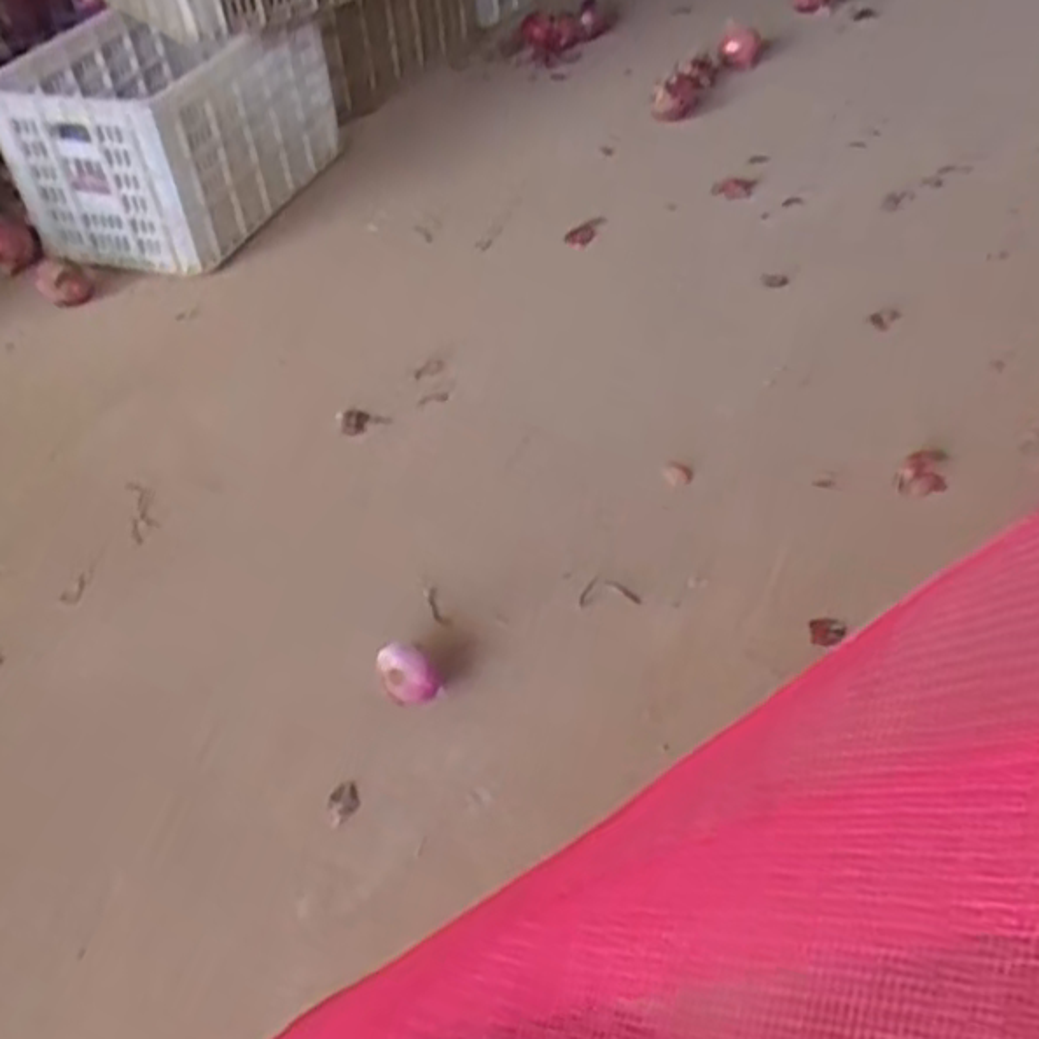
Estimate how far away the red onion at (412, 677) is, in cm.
103.6
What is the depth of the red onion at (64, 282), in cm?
164.0
